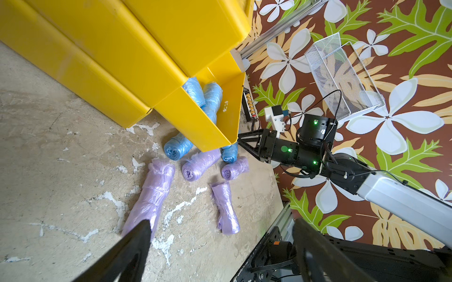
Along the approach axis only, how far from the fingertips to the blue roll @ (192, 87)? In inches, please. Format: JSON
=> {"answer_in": 6.7}
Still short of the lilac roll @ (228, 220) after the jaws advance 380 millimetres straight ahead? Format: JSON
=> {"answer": false}
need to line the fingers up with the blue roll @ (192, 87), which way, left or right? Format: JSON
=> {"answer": "left"}
